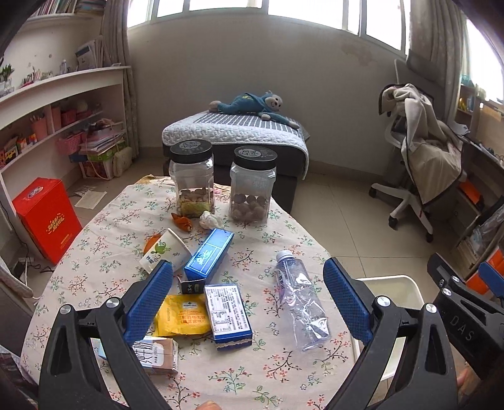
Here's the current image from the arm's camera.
| viewer distance to the blue box seen at (203, 264) | 29.0 cm |
| greater camera distance (the glossy yellow pouch, the white bin) | The white bin |
| the blue box seen at (203, 264) width | 4.4 cm |
| the paper cup z-depth | 29.4 cm |
